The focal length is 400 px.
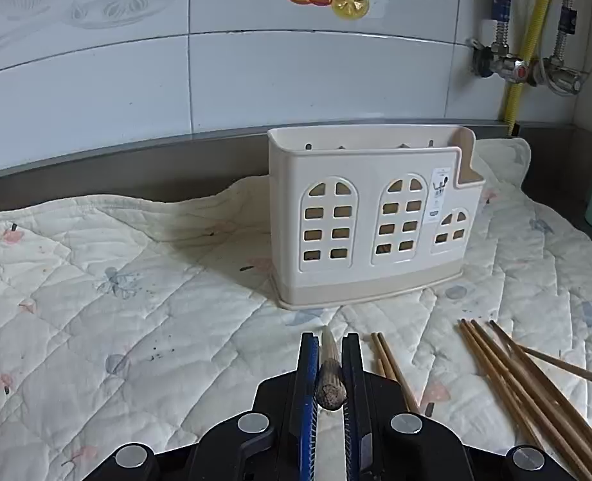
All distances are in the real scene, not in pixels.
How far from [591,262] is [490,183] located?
199 mm

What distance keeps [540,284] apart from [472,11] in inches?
14.26

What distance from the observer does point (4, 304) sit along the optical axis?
32.7 centimetres

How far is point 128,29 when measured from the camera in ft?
1.075

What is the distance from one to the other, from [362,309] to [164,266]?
0.202 meters

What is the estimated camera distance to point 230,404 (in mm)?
255

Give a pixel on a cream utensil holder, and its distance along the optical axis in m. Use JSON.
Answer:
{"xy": [373, 215], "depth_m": 0.310}

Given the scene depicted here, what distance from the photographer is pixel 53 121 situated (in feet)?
1.136

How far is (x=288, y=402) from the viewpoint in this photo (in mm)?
85

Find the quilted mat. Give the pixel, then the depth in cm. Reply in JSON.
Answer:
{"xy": [103, 317], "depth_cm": 32.3}

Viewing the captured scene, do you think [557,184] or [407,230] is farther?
[557,184]

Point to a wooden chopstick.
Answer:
[329,388]

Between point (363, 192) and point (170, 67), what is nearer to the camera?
point (363, 192)

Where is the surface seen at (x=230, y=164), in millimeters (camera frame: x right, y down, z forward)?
(-70, -81, 414)

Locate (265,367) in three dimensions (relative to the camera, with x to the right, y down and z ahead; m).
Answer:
(-0.024, 0.095, 0.286)

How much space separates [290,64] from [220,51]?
0.262ft

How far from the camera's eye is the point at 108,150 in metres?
0.371

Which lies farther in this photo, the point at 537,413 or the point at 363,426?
the point at 537,413

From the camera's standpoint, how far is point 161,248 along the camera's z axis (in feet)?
1.352

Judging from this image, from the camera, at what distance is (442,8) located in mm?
415
